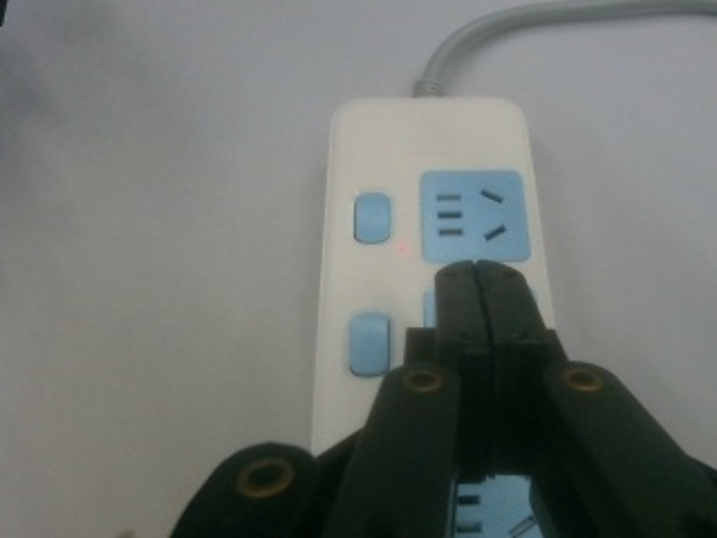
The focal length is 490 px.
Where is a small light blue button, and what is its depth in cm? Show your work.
Position in the image: (370, 321)
Edges: (369, 312), (369, 375)
Apparent size = 375 - 312 = 63 px
Actual size ≈ 1.8 cm
Distance = focal length × actual size / apparent size = 490 × 1.8 / 63 = 14.0 cm
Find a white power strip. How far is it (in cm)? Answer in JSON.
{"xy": [431, 175], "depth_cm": 16.6}
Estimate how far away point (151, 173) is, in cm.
19.6
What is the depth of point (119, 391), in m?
0.163
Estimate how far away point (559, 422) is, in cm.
6.5
